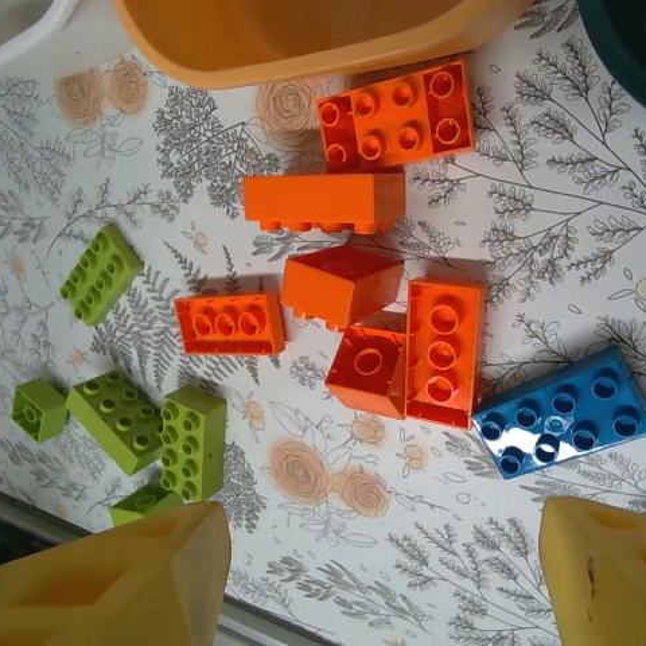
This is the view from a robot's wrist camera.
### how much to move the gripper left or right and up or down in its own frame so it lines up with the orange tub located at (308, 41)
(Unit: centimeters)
Left: 3 cm, up: 9 cm

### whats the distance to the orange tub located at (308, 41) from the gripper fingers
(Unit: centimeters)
Approximately 21 cm

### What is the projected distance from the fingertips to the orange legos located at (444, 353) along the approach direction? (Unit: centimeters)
Approximately 13 cm

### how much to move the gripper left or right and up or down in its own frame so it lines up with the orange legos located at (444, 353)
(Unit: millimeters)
Right: 29 mm, down: 39 mm

